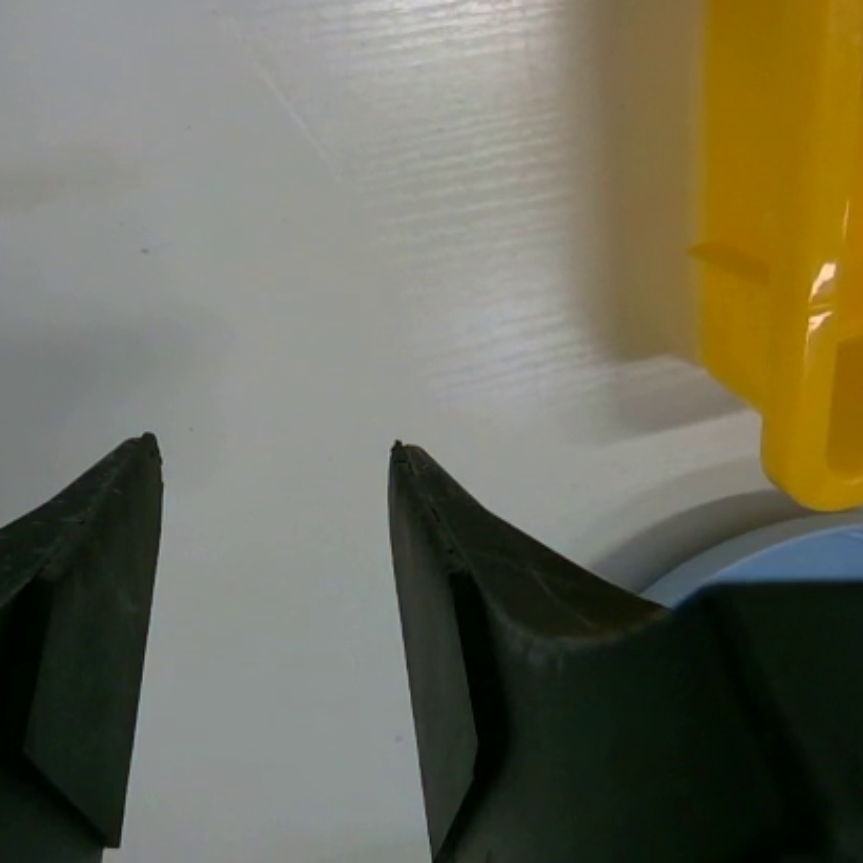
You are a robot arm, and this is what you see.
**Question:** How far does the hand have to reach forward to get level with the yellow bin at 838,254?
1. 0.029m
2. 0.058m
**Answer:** 2

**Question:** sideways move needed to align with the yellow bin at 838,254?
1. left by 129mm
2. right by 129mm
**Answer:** 2

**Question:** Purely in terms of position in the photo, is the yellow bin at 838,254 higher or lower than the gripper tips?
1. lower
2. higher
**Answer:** 2

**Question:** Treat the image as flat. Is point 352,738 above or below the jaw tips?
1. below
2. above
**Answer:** 1

